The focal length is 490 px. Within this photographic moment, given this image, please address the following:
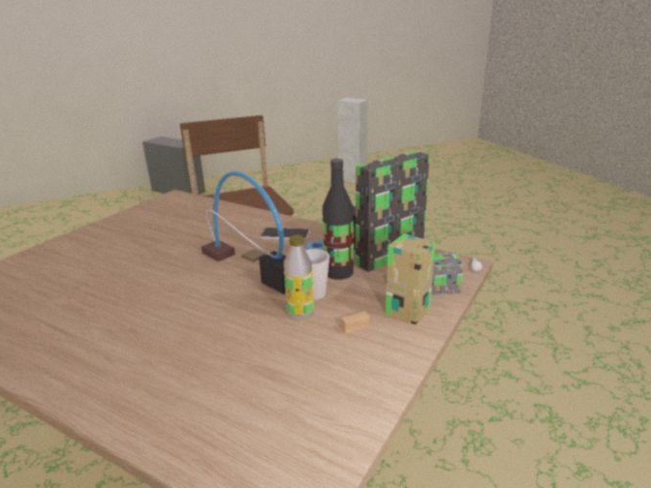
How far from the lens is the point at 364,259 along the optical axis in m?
1.270

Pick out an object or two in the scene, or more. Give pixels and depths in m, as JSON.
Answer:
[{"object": "box", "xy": [409, 278], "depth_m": 1.024}, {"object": "bottle", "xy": [338, 226], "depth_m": 1.179}]

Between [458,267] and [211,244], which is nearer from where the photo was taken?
[458,267]

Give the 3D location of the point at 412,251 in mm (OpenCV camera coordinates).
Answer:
(177, 15, 999)

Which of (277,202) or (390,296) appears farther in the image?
(277,202)

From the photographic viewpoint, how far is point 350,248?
48.05 inches

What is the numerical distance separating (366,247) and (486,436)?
94.7cm

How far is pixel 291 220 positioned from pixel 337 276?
16.09 inches

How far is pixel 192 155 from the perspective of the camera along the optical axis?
99.62 inches

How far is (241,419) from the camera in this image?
842 millimetres

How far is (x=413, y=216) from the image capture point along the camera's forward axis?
1302 mm

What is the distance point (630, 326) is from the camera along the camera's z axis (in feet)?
7.382

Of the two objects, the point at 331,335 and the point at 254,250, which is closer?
the point at 331,335

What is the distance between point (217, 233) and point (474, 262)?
0.692 metres

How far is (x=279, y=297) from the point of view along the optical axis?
46.47 inches

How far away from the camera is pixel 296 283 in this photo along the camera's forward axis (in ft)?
3.441

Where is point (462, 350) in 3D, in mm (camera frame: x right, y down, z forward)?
(605, 473, 2141)

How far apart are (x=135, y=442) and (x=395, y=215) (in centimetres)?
77.1
